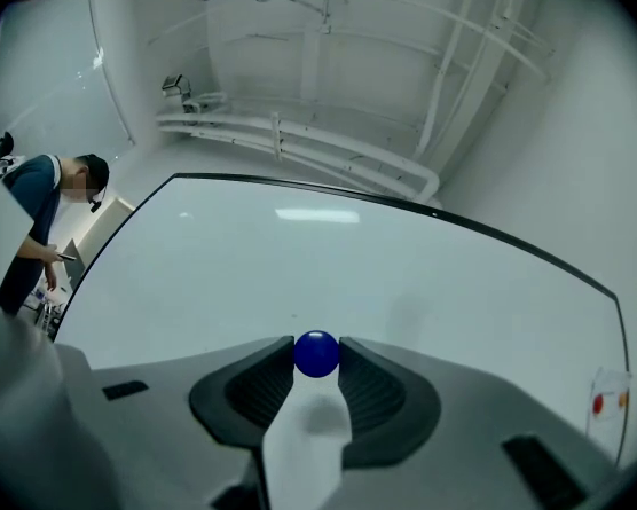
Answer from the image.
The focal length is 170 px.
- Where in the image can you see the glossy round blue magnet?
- (317, 354)
